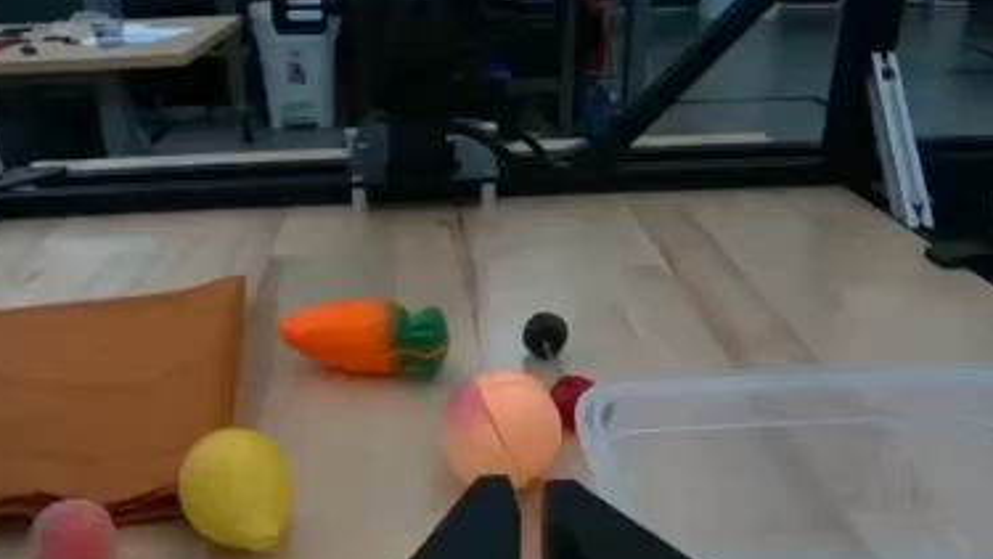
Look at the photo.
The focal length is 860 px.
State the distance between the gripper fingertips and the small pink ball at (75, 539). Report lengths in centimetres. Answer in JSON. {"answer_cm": 26.6}
